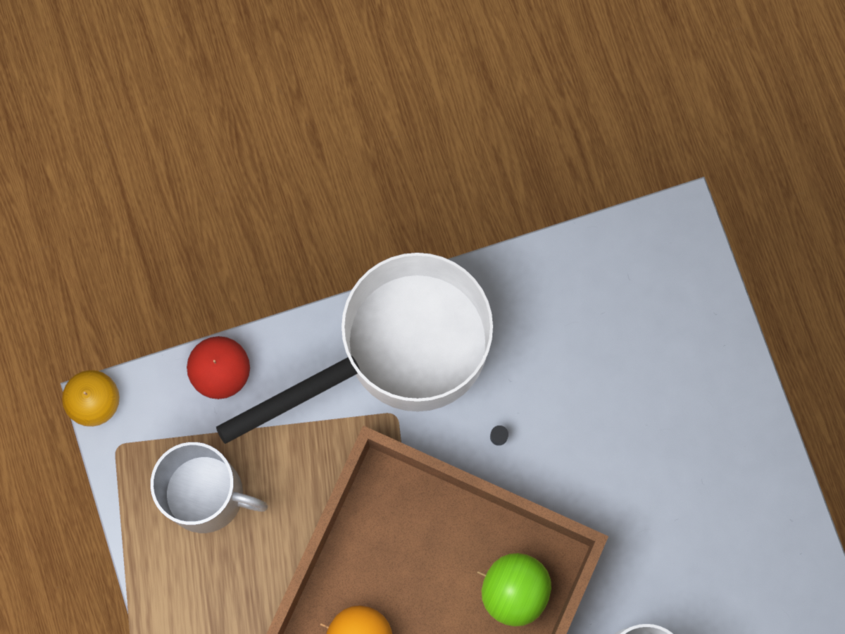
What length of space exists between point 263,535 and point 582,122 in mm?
1155

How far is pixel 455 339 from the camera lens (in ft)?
7.02

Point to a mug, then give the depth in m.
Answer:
(199, 488), 2.105 m

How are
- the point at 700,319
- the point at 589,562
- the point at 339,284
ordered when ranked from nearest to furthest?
1. the point at 589,562
2. the point at 700,319
3. the point at 339,284

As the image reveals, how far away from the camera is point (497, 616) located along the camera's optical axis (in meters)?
2.02

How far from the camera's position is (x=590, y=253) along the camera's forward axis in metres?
2.17

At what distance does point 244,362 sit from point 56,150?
3.393 ft

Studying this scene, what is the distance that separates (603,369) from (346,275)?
884 millimetres

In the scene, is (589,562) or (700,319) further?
(700,319)

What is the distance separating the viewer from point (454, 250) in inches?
116.30

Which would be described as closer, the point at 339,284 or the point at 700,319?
the point at 700,319

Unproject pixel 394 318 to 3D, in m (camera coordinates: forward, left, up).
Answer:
(2.145, 0.033, -0.002)

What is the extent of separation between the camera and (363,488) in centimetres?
210.6

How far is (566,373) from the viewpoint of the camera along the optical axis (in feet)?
7.01

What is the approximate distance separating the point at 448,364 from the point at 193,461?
0.32 metres

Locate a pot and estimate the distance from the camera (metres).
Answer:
(399, 340), 2.140 metres

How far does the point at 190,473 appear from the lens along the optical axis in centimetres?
210.8

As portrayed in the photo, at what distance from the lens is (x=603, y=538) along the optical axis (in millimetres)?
2023

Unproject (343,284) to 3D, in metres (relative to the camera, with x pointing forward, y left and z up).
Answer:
(2.943, 0.128, 0.053)
